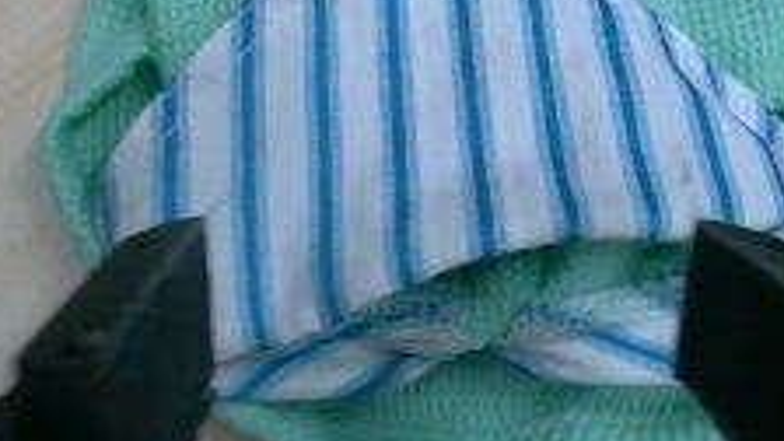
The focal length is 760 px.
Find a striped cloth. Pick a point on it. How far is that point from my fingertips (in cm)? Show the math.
Where the fingertips would meet: at (446, 274), depth ~ 11.4 cm
Striped cloth: at (439, 110), depth ~ 13.6 cm
Ahead = object depth - fingertip depth = 13.6 - 11.4 = 2.2 cm
Right of the fingertips ~ 0.1 cm
Down from the fingertips ~ -2.8 cm
Distance = sqrt(ahead**2 + right**2 + down**2) = sqrt(2.2**2 + 0.1**2 + (-2.8)**2) = 3.6 cm
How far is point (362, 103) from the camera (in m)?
0.136
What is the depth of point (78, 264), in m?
0.149
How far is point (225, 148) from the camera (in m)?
0.123
